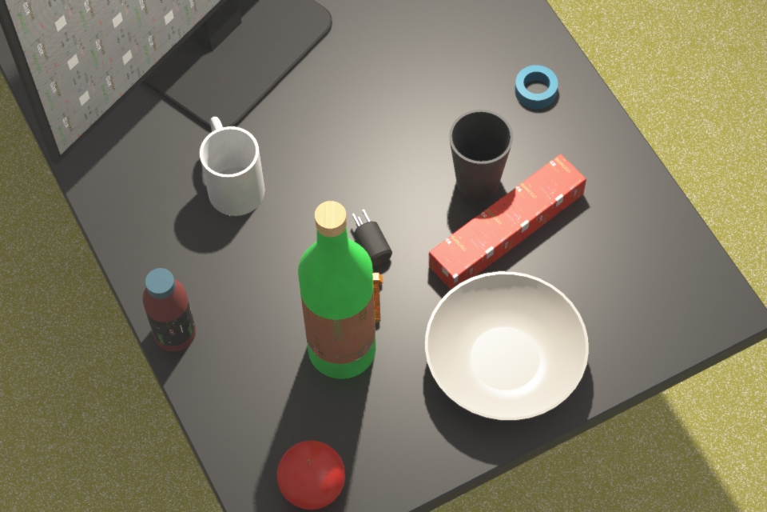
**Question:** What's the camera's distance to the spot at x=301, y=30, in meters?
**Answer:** 2.02 metres

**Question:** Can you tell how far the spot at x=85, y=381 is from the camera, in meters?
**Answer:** 2.47 metres

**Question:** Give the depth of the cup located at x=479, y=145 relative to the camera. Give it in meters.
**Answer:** 1.91 metres

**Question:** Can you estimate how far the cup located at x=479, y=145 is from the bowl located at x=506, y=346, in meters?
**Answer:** 0.24 metres

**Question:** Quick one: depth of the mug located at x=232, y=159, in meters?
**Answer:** 1.92 metres

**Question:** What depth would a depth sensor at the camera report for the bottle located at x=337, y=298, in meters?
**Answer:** 1.64 metres

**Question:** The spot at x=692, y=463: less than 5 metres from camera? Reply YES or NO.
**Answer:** YES

